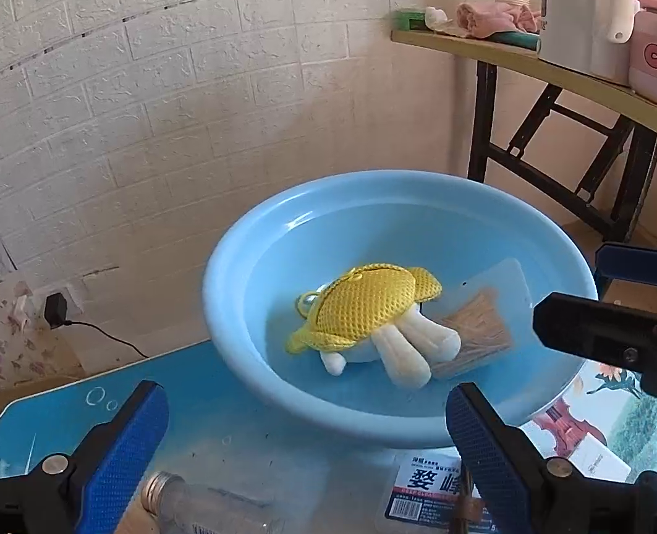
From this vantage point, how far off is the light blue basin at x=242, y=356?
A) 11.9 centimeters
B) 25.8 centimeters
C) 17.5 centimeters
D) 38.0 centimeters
C
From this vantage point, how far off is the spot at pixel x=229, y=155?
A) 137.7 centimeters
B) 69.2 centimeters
B
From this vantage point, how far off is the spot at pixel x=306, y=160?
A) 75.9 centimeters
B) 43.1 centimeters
A
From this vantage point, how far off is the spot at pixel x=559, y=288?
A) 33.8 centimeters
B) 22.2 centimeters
B
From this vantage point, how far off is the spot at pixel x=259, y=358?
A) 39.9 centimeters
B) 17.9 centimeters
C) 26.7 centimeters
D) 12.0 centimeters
B
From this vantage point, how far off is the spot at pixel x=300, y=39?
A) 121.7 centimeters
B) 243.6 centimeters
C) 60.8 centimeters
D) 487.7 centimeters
C
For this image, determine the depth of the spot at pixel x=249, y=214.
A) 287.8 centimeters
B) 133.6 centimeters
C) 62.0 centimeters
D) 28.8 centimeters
D
